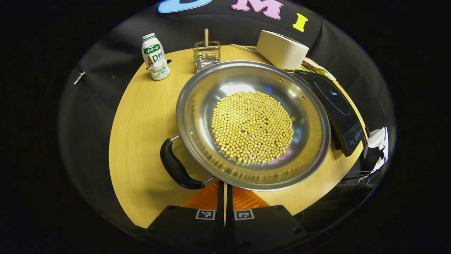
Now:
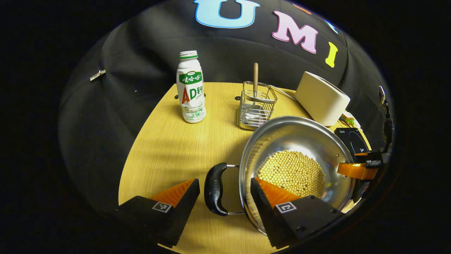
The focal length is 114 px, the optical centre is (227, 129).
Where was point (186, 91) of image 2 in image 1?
[150, 58]
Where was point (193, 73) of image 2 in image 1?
[152, 45]
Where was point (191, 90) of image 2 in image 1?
[153, 56]
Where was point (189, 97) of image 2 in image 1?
[152, 61]
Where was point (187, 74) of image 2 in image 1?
[148, 47]
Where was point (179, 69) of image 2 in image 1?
[143, 46]
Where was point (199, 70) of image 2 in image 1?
[157, 43]
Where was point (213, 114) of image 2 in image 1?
[176, 71]
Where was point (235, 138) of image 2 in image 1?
hidden
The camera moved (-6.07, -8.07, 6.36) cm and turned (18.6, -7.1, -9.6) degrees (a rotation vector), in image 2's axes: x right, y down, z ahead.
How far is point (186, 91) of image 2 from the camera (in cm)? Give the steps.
In image 1: (150, 58)
Lens distortion: too large to triangulate
Estimated depth ≈ 20.6 cm
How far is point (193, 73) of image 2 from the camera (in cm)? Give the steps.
In image 1: (152, 45)
Lens distortion: too large to triangulate
Estimated depth ≈ 18.5 cm
